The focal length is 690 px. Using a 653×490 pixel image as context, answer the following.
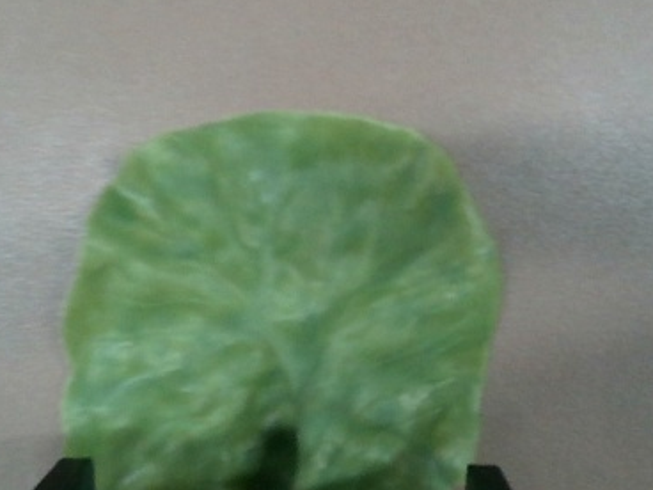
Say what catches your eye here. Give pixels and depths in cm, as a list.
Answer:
- lettuce (281, 375): 16.8 cm

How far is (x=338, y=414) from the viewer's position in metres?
0.165

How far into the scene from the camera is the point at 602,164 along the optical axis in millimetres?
175

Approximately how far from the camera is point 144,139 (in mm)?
169

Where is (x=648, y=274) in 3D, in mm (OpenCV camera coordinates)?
(83, 8, 177)

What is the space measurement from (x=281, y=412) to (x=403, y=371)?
0.103ft

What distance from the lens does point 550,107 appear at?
0.570ft

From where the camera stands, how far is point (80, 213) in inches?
6.66

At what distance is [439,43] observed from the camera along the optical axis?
0.172 metres

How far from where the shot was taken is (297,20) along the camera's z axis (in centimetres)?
16.9

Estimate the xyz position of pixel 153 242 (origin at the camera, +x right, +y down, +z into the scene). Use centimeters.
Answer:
(-4.1, -0.1, 16.2)

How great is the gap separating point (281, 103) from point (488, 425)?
9.7 centimetres

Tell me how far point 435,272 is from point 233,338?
51mm

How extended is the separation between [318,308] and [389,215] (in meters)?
0.028

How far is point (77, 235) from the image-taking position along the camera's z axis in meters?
0.169
